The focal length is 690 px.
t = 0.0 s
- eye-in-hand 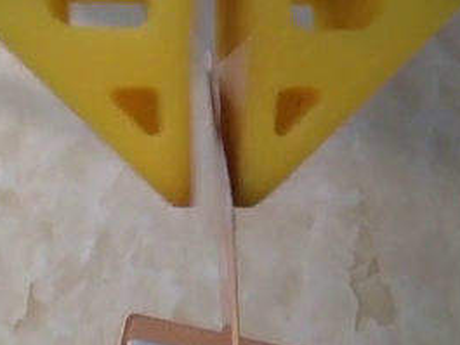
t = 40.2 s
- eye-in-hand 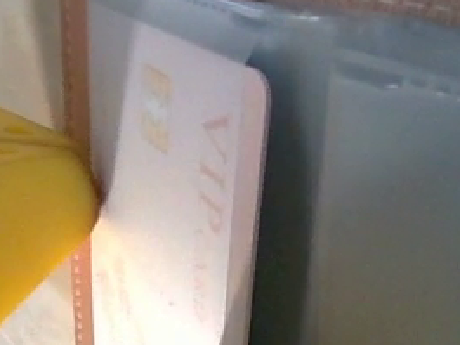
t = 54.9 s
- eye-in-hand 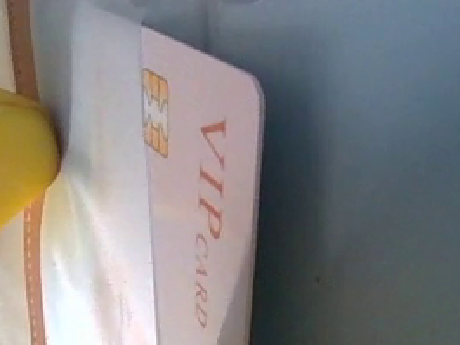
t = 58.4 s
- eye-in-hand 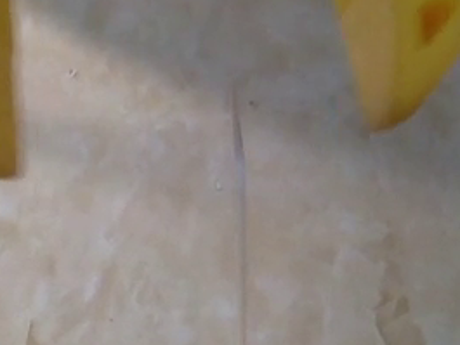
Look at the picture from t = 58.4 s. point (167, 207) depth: 37.4 centimeters
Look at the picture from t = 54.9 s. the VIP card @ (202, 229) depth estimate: 9.3 centimeters
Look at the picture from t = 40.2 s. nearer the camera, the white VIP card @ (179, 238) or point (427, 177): point (427, 177)
